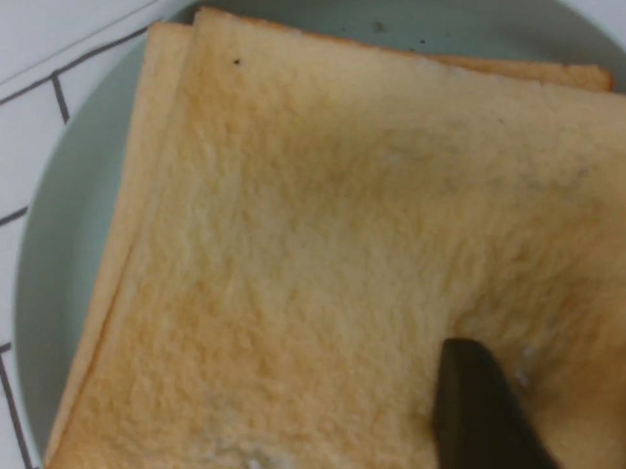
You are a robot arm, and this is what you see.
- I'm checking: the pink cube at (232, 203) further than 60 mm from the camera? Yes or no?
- I can't tell, because I don't see any pink cube.
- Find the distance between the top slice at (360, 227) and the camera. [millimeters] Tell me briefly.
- Somewhere near 118 mm.
